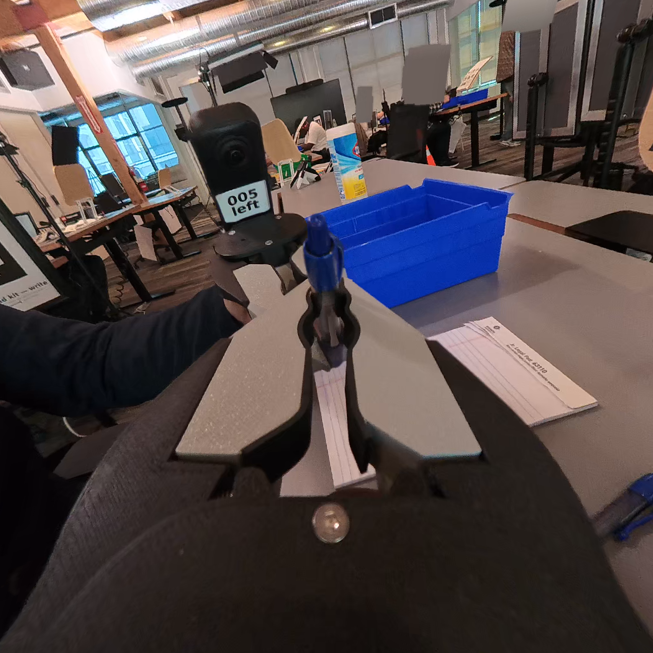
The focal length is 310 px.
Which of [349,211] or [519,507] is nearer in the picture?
[519,507]

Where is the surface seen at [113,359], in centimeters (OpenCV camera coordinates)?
(-25.3, 3.7, 37.3)

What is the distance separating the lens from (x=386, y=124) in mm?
4247

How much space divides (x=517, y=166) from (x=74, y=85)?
549.2cm

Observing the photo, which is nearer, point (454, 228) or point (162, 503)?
point (162, 503)

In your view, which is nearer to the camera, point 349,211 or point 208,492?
point 208,492

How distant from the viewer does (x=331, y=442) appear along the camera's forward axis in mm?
264

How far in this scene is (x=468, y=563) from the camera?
1.86 inches

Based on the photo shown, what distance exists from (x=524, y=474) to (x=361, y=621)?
0.133 ft

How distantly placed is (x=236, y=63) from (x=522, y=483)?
182.9 centimetres

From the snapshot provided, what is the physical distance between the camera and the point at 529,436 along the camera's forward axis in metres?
0.068

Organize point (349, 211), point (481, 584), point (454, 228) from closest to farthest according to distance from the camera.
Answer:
point (481, 584) → point (454, 228) → point (349, 211)

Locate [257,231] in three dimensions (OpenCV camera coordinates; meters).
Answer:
(-0.054, -0.077, 0.241)

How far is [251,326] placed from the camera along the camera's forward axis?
0.332 feet

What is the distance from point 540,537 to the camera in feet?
0.175

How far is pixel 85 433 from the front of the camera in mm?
1598

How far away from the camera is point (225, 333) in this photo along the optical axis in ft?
1.184

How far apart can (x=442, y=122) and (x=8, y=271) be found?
15.798 feet

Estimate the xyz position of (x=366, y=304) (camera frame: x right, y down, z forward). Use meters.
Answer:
(0.015, -0.009, 0.112)

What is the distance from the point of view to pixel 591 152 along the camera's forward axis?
2.097 m

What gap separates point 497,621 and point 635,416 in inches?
10.23

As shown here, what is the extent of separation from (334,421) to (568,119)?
1.050 m

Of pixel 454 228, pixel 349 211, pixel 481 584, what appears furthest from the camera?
pixel 349 211
